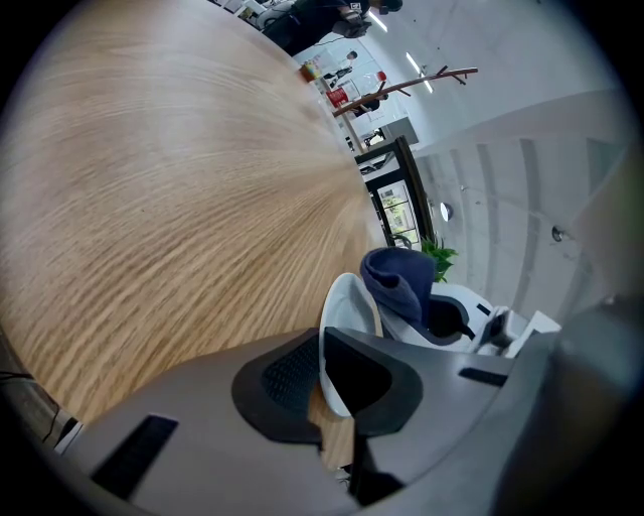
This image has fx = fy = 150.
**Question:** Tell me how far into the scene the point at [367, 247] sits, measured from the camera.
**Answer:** 34cm

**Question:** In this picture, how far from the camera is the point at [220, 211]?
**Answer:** 7cm

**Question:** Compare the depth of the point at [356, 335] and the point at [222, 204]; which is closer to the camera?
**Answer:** the point at [222, 204]

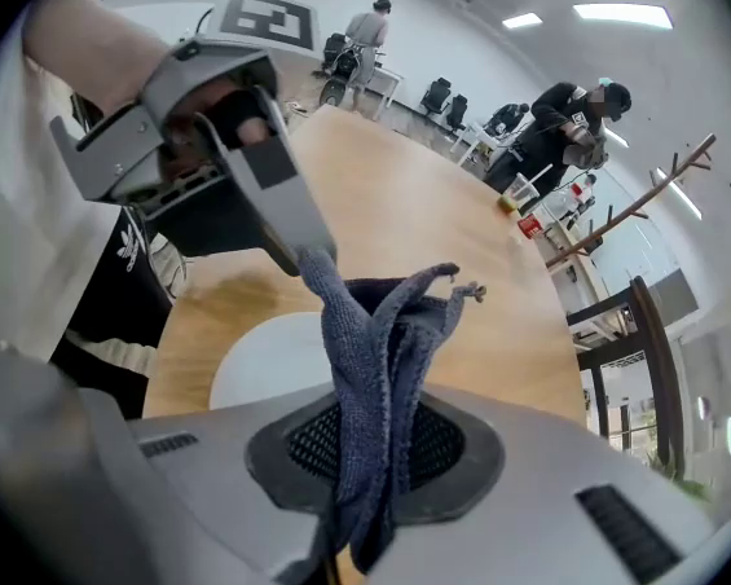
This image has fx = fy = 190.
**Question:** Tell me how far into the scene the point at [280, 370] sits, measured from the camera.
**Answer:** 15cm

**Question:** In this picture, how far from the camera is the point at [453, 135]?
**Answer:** 358cm

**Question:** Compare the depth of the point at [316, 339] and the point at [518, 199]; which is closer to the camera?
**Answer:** the point at [316, 339]

